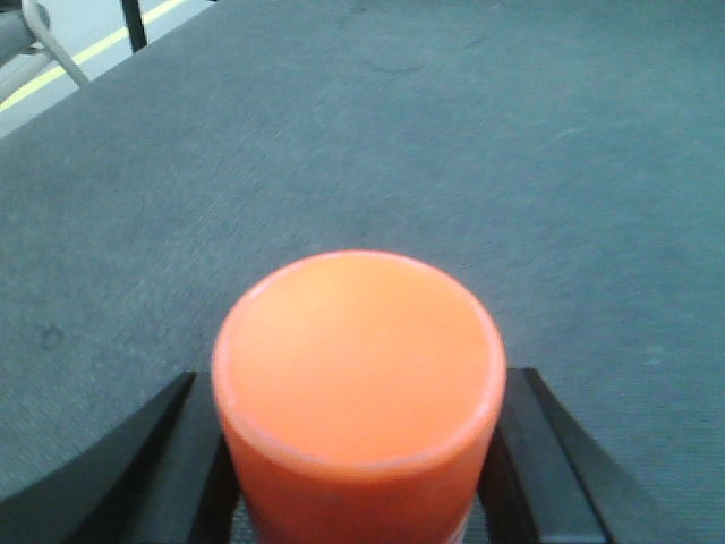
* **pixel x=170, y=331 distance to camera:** 244 millimeters
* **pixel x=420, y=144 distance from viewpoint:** 341 millimeters
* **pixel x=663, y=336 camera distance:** 245 millimeters
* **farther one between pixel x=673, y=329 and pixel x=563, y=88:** pixel x=563, y=88
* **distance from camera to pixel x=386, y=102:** 374 millimeters
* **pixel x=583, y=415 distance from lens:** 219 millimeters
